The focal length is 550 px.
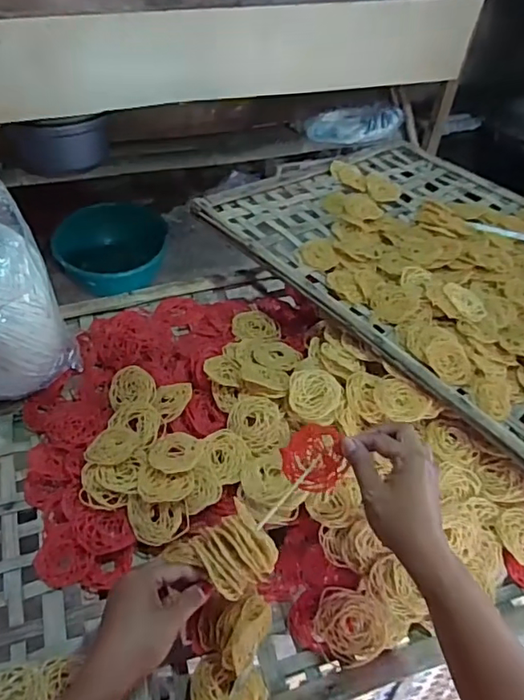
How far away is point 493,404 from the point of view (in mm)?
682

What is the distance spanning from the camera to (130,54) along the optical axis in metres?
1.68

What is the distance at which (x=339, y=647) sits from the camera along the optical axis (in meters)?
0.54

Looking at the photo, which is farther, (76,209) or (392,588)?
(76,209)

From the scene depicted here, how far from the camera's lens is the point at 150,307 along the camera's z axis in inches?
32.65

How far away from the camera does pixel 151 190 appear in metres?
2.38

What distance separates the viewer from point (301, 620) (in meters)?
0.56

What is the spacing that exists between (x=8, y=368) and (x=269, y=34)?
1626 millimetres

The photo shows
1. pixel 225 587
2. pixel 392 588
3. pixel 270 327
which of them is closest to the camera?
pixel 225 587

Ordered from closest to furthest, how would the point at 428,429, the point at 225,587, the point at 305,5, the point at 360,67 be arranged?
the point at 225,587 → the point at 428,429 → the point at 305,5 → the point at 360,67

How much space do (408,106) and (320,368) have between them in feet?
6.37

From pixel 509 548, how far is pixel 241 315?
0.46 meters

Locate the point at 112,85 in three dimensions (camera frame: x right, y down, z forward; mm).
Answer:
(-467, -813, 1703)

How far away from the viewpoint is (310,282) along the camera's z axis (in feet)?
2.48

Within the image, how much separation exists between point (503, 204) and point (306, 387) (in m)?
0.65

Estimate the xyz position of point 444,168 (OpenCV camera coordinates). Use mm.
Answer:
(367, -363, 1156)

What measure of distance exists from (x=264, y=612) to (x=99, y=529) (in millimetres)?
197

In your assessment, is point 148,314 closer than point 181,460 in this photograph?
No

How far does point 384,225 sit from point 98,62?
118.9cm

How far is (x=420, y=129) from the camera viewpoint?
2319mm

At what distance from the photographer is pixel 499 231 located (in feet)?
3.17

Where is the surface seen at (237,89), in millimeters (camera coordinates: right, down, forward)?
(-88, -877, 1897)
